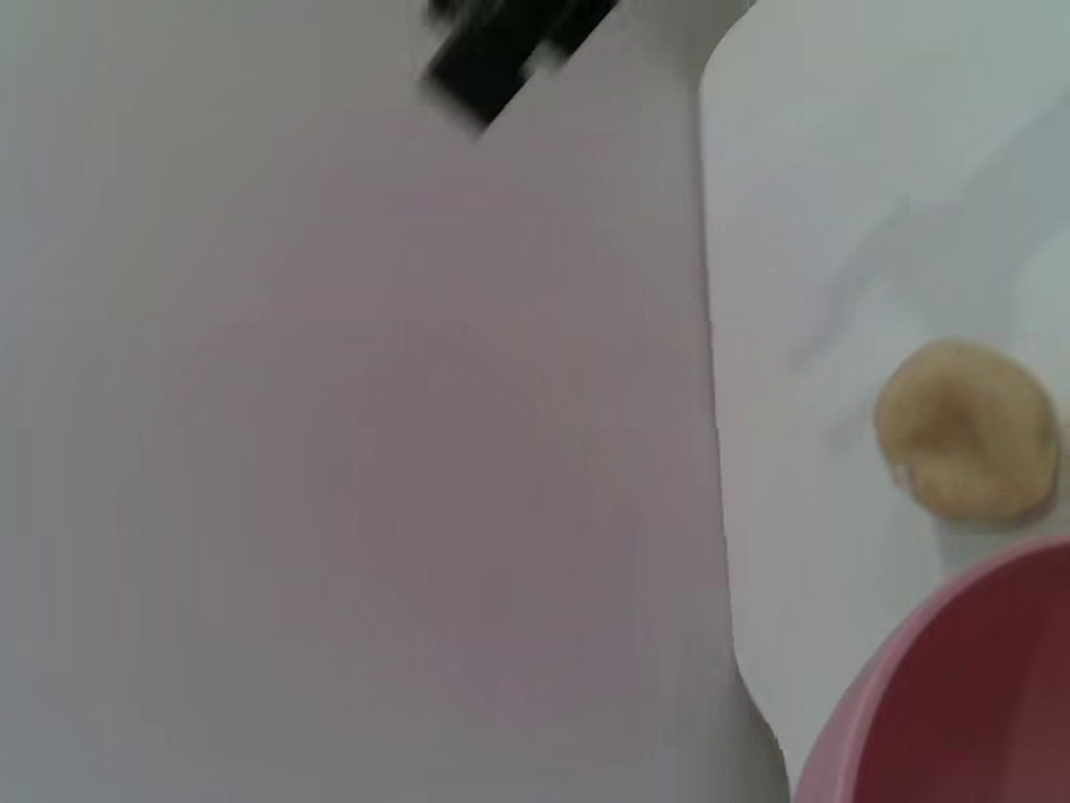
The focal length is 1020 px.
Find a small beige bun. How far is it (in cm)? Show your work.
Position in the image: (970, 429)
Edges: (967, 340), (967, 522)
Apparent span = 522 - 340 = 182 px
Actual span ~ 5.9 cm
Depth = focal length * actual span / apparent span = 1020 * 5.9 / 182 = 33.1 cm
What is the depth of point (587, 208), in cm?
52.2
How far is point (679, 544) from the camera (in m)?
0.456
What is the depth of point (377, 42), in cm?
48.7
